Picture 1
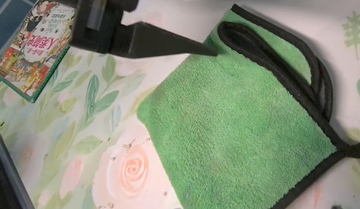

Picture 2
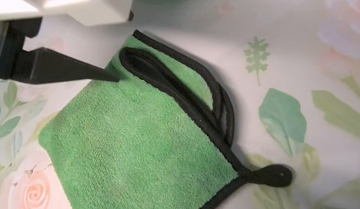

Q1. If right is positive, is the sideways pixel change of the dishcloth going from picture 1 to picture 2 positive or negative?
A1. negative

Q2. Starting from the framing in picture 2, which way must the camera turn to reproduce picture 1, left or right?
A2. left

